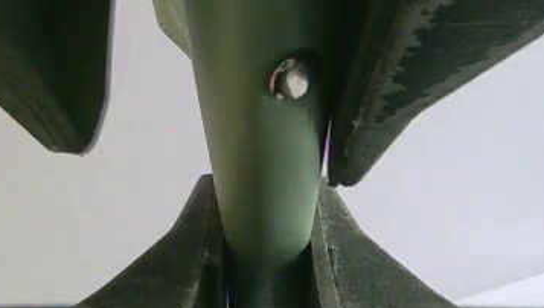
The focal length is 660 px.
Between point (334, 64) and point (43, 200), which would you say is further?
point (43, 200)

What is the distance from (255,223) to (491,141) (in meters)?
0.741

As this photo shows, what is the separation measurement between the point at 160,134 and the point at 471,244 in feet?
1.419

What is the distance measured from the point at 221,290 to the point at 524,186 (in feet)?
2.674

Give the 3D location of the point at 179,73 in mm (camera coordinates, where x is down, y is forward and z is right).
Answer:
(-80, 660, -93)

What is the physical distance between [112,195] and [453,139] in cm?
39.4

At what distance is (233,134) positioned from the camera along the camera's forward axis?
0.282 feet

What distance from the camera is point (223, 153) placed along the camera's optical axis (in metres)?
0.090

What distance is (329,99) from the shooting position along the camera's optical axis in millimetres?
85

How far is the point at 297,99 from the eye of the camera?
0.081 m

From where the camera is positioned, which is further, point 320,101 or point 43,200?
point 43,200

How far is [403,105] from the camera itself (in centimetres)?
7.9

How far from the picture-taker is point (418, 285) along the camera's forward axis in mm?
84

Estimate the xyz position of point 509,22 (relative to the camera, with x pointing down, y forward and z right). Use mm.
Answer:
(-12, 60, 22)

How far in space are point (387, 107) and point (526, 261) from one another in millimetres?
892

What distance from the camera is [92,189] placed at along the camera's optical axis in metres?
0.700

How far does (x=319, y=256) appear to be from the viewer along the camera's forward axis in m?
0.097

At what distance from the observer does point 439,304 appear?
8.0 cm

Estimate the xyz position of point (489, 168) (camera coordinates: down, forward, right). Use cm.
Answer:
(1.7, 80.8, 26.6)

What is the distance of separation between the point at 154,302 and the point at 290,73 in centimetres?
3.1
